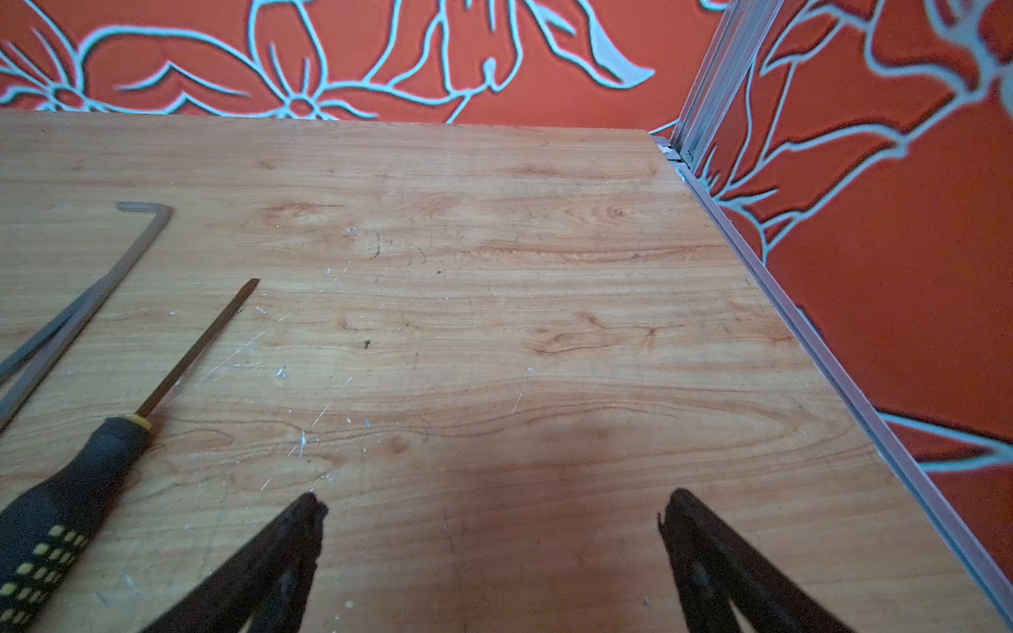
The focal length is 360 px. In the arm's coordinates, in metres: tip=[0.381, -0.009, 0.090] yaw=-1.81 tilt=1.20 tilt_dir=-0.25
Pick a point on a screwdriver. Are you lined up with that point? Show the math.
Screwdriver: at (79, 510)
Where the gripper would land if lowered vertically: (481, 563)
Error right in the image ≈ -0.157 m
Error up in the image ≈ 0.012 m
Image right, in the arm's axes = (cos(yaw), sin(yaw)) = (cos(-1.81), sin(-1.81)) = (-0.237, -0.972)
Image up, in the arm's axes = (-sin(yaw), cos(yaw)) = (0.972, -0.237)
Move = error right × image right + error up × image up = -0.157 × (-0.237, -0.972) + 0.012 × (0.972, -0.237) = (0.049, 0.150) m
Target = tip + move = (0.381, -0.009) + (0.049, 0.150) = (0.430, 0.141) m
Length of the move = √(0.049² + 0.150²) = 0.158 m
Lined up (within 0.02 m)? 0.158 ≥ 0.02, so no
